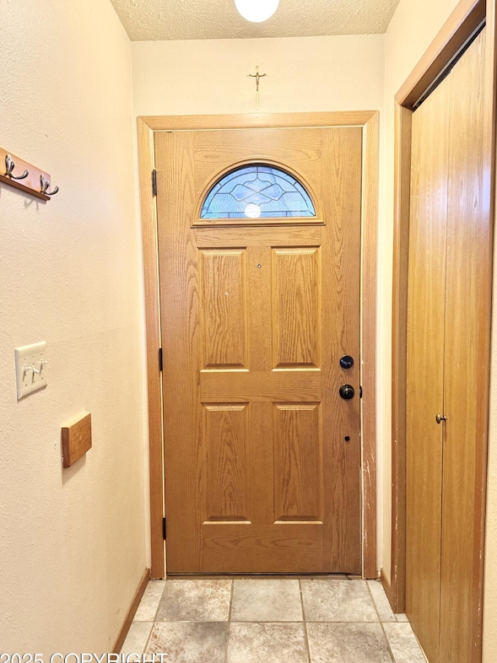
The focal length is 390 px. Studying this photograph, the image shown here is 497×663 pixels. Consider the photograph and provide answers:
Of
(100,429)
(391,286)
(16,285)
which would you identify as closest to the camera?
(16,285)

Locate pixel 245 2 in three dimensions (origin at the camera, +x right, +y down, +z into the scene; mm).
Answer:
(-9, -1172, 1414)

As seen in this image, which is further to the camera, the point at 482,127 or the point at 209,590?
the point at 209,590

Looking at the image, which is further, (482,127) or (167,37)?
(167,37)

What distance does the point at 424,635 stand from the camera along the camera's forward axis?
58.2 inches

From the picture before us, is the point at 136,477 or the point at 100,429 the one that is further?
the point at 136,477

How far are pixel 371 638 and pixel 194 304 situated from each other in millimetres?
1571

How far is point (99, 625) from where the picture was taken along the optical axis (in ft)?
4.42

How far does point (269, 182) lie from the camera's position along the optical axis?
6.03ft

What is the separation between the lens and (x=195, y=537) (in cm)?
192

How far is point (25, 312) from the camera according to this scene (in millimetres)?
955

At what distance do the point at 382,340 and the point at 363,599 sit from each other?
117cm

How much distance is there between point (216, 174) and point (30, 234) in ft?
3.43

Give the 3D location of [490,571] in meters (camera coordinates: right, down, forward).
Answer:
(0.60, 0.59, 0.96)

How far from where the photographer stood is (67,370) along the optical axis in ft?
3.83

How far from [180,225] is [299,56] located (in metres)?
0.93

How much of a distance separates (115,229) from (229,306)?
60 cm

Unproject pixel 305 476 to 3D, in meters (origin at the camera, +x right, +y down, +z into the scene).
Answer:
(0.28, 0.70, 1.90)

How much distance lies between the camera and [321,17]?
1653 mm

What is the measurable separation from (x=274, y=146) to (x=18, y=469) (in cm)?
161

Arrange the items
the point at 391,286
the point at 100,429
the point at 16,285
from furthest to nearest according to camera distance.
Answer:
the point at 391,286, the point at 100,429, the point at 16,285

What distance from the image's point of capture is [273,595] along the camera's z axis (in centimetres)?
179

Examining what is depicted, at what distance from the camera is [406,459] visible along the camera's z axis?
1.63 m
